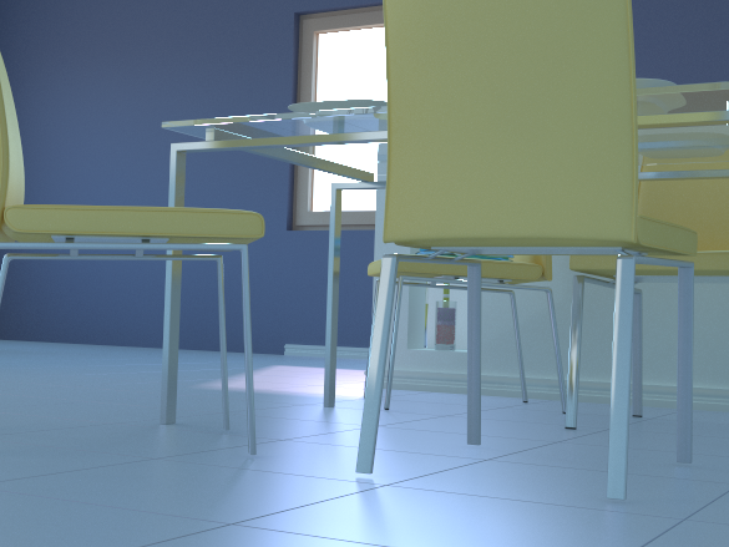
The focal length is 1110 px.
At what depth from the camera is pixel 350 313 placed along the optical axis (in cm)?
612

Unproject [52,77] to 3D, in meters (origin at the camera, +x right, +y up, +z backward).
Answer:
(-2.05, 1.29, -7.28)

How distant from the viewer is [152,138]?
22.5 feet

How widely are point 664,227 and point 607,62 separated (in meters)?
0.28

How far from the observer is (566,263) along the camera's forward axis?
3260 millimetres

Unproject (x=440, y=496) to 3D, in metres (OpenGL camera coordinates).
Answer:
(0.10, -0.28, -1.38)

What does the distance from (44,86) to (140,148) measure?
3.11 feet

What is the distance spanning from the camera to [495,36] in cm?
148

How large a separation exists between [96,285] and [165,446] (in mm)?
5388

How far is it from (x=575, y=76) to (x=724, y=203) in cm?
128

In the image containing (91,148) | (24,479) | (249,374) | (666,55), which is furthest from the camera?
(91,148)

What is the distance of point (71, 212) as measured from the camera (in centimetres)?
165

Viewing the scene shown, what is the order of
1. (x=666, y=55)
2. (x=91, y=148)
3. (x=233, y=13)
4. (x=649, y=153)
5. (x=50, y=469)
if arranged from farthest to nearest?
1. (x=91, y=148)
2. (x=233, y=13)
3. (x=666, y=55)
4. (x=649, y=153)
5. (x=50, y=469)

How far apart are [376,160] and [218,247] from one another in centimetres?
87

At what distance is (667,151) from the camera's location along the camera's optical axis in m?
2.24

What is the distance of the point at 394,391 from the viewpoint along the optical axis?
11.1 feet

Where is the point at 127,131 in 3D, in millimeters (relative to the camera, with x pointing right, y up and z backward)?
(-1488, 893, -6947)

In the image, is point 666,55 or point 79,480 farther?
point 666,55

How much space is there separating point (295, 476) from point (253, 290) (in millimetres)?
4952

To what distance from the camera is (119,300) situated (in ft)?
22.7

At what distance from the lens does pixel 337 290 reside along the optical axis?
8.99 feet

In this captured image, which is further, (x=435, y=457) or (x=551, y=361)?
(x=551, y=361)
